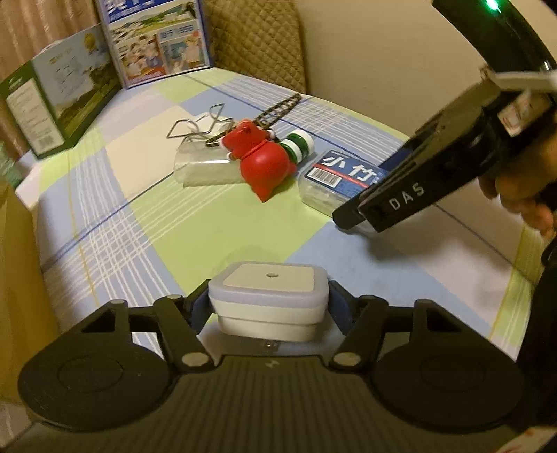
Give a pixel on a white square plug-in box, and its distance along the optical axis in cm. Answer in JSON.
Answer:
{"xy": [268, 289], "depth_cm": 11.9}

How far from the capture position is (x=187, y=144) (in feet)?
0.850

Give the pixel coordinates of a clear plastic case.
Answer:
(202,167)

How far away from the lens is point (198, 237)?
0.732 feet

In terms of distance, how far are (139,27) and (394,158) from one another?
576 millimetres

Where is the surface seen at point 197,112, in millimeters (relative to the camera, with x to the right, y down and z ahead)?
(-118, -172, 372)

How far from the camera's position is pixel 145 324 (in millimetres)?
86

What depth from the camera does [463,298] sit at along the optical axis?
0.526 ft

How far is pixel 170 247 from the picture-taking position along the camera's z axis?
0.717ft

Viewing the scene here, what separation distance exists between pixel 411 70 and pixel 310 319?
79.6 cm

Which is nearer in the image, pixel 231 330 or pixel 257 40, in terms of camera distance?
pixel 231 330

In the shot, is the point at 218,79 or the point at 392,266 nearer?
the point at 392,266

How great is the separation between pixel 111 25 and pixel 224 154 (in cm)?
50.0

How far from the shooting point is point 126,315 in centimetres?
7.8

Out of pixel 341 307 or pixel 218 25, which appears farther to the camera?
pixel 218 25

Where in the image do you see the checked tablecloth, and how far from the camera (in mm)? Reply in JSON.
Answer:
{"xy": [232, 223], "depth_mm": 230}

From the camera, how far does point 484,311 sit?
14.9 centimetres

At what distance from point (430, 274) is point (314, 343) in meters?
0.109

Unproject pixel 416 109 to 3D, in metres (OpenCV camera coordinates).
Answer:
(0.452, -0.350, 0.672)

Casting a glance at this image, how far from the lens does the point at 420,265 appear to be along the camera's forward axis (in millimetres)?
184
